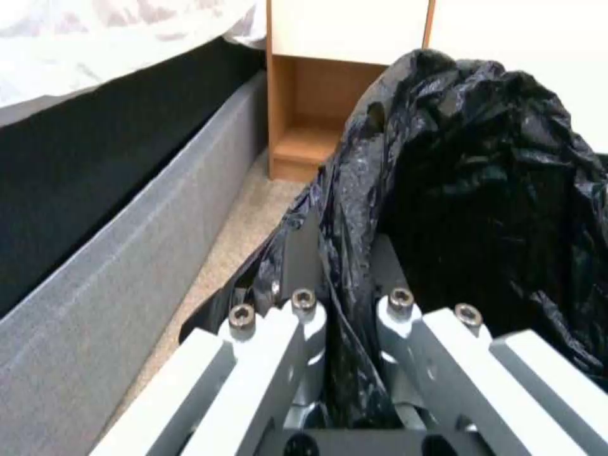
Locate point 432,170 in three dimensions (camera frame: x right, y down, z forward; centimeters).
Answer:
(6.9, -2.3, 16.6)

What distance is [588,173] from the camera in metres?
0.166

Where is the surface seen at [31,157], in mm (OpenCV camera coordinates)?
(-294, -57, 329)

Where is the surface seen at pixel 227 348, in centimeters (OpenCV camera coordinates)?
(-2.1, 2.5, 8.4)

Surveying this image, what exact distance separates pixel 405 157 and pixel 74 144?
1.339 feet

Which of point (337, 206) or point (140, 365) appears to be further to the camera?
point (140, 365)

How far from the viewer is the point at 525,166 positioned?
17.1 centimetres

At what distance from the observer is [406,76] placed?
5.52 inches

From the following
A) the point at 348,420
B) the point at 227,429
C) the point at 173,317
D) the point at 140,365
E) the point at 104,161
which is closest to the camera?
the point at 227,429

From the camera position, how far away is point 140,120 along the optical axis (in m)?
0.494

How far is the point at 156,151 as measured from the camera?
0.542m

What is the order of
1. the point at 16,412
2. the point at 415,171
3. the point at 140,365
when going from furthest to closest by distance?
1. the point at 140,365
2. the point at 16,412
3. the point at 415,171

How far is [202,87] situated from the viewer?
684mm

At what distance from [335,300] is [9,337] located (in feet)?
1.259

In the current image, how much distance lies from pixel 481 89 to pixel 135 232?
17.89 inches

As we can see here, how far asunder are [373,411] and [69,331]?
0.405 meters

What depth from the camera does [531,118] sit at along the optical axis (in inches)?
6.45

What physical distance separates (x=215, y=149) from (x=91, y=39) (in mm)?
368

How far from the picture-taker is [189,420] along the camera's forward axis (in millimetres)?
71

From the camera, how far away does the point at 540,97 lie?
0.530 feet

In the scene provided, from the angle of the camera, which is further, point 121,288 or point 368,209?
point 121,288

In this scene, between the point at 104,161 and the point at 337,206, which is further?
the point at 104,161

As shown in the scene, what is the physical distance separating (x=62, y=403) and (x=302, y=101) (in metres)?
0.976
